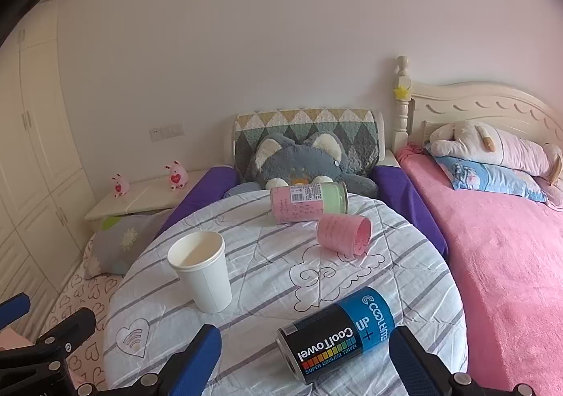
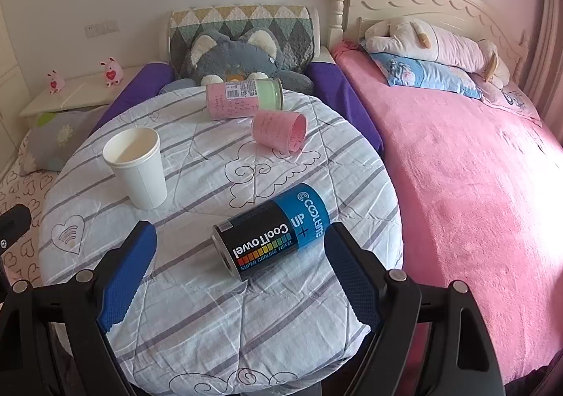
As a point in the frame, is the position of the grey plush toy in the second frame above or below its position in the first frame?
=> Above.
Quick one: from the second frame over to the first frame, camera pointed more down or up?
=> Up.
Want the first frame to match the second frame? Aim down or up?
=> Down.
